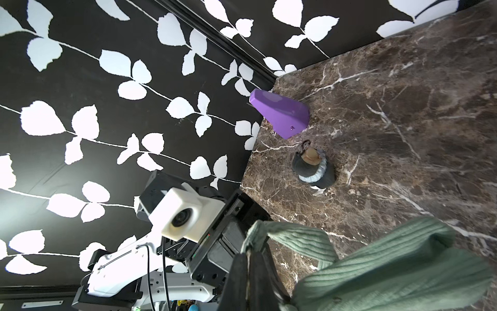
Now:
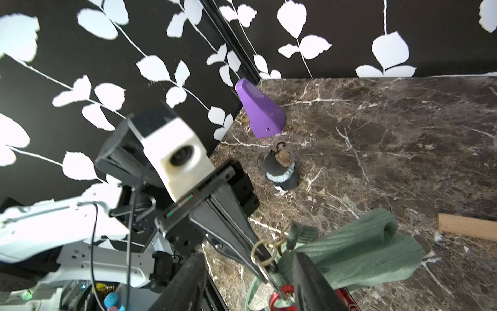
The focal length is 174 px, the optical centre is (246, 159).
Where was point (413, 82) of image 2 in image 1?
[459, 18]
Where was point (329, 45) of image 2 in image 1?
[337, 19]
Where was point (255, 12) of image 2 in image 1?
[252, 20]
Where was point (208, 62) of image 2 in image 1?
[223, 83]
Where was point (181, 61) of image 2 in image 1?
[200, 92]
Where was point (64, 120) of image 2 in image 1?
[127, 173]
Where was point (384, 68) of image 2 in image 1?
[414, 16]
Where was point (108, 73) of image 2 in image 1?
[147, 126]
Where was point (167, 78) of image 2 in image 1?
[192, 111]
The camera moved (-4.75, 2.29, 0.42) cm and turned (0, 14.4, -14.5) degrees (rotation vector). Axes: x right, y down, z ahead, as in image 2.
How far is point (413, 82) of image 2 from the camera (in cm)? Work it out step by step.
Same point in image 1: (459, 18)
Lens distortion: small, but non-square pixels can throw off triangulation
Estimated depth ≈ 41.9 cm
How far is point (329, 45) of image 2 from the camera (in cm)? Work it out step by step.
Same point in image 1: (337, 19)
Lens distortion: small, but non-square pixels can throw off triangulation
Estimated depth ≈ 50.8 cm
